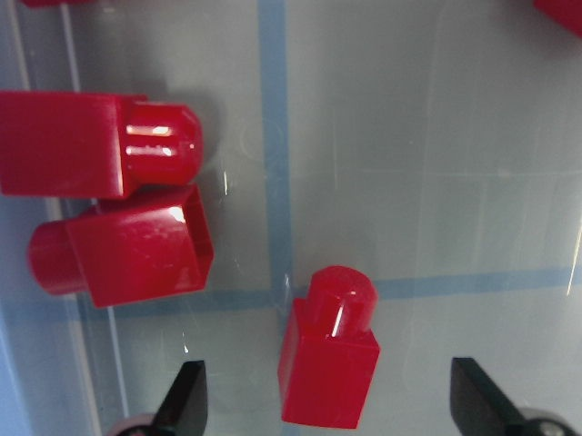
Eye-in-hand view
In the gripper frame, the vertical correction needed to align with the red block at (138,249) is 51 mm up.
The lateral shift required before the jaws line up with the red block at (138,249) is 61 mm left.
